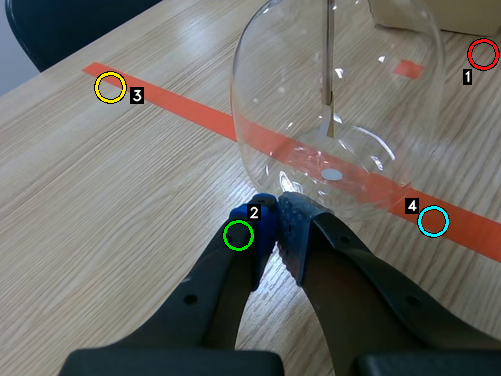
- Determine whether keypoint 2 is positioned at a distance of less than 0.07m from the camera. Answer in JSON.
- {"value": false}
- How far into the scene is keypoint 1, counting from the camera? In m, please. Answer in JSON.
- {"value_m": 0.220}
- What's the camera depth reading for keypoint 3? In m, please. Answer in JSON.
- {"value_m": 0.309}
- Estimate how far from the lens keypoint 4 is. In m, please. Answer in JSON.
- {"value_m": 0.150}
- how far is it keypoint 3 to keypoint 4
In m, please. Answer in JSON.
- {"value_m": 0.307}
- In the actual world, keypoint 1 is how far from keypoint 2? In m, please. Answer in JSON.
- {"value_m": 0.241}
